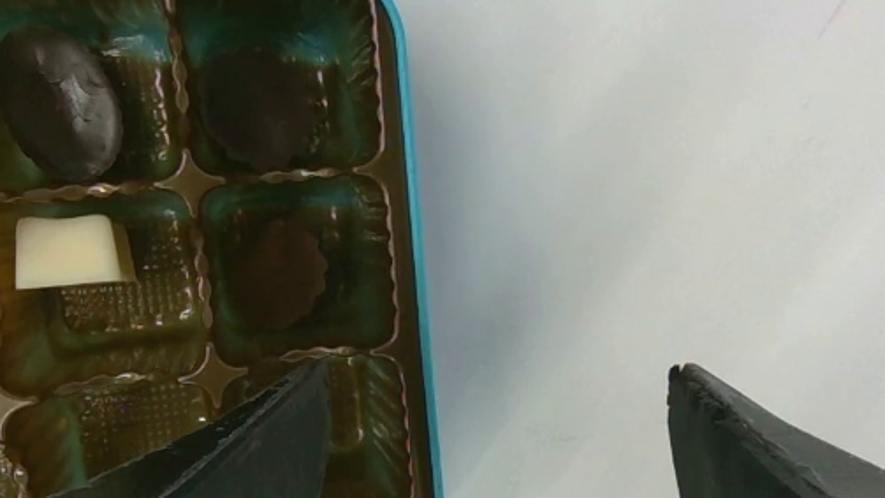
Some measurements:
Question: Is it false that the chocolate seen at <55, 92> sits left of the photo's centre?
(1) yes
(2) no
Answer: 2

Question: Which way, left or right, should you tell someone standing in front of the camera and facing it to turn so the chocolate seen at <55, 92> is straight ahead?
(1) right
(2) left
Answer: 1

